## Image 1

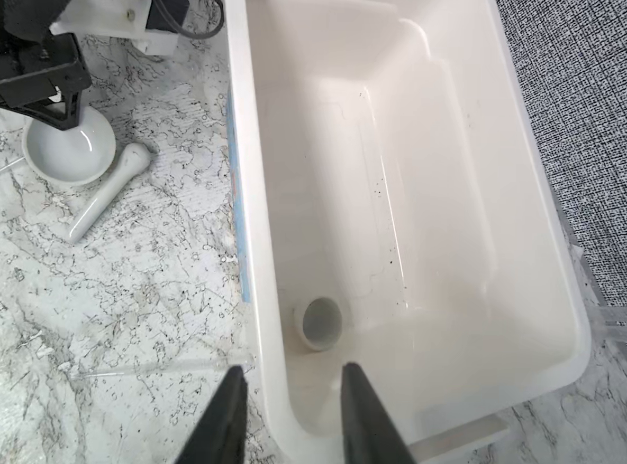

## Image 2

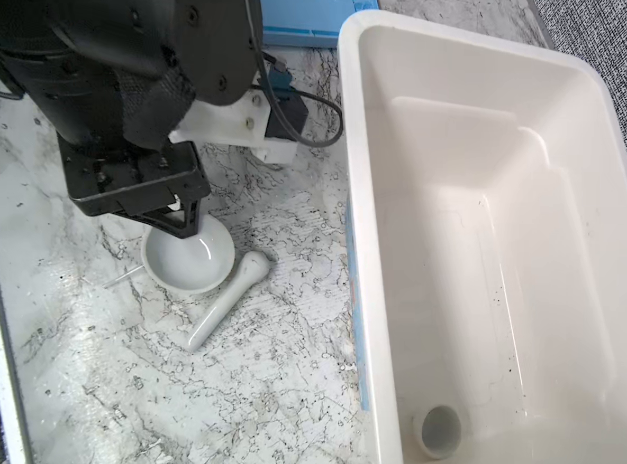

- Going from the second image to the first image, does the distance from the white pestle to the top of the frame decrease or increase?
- decrease
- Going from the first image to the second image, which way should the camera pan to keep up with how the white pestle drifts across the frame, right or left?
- right
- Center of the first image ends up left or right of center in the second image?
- right
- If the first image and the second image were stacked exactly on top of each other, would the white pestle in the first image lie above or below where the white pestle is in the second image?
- above
